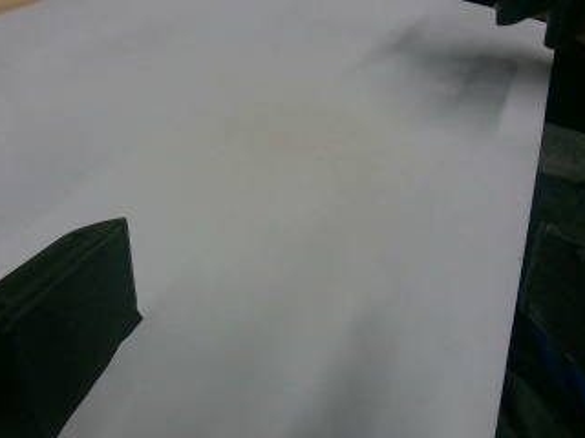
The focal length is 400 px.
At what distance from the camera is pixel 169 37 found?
0.38 m

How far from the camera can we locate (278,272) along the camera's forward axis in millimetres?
209

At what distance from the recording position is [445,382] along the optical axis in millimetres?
177

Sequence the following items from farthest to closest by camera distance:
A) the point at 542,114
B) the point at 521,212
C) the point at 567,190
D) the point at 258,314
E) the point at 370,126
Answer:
the point at 567,190
the point at 542,114
the point at 370,126
the point at 521,212
the point at 258,314

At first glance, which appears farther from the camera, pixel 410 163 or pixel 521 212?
pixel 410 163

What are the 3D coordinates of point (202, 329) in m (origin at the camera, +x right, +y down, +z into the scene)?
(-0.042, 0.051, 0.184)

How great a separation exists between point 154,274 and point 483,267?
7.05 inches

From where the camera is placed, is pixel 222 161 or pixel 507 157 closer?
pixel 222 161

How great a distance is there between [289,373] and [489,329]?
0.336 feet

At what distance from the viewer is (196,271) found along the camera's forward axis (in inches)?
8.10

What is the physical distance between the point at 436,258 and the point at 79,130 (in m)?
0.25

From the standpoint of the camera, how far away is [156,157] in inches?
10.37

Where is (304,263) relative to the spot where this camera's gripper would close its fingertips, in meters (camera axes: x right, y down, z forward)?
(-0.003, 0.017, 0.101)

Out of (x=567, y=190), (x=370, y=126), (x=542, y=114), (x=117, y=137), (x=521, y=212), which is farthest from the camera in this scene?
(x=567, y=190)

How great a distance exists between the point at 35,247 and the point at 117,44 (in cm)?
23.9

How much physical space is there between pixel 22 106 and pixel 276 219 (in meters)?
0.21

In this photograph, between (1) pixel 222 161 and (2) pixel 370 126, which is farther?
(2) pixel 370 126

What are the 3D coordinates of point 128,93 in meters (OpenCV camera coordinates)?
(-0.129, -0.099, 0.312)

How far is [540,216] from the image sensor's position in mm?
347

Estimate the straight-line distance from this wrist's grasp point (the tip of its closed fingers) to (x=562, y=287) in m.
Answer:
0.06

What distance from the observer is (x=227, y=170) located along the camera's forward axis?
26.1 centimetres

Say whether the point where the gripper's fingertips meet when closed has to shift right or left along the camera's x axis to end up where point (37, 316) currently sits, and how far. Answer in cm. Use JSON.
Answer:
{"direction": "left", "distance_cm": 4.8}

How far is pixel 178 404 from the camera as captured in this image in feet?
0.53

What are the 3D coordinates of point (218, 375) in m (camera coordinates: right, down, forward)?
(-0.032, 0.067, 0.171)

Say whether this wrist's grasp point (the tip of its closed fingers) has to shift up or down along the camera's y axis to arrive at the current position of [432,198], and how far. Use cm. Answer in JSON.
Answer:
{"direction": "up", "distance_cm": 2.1}

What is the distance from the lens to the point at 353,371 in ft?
0.58

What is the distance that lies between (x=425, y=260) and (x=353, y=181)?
0.233ft
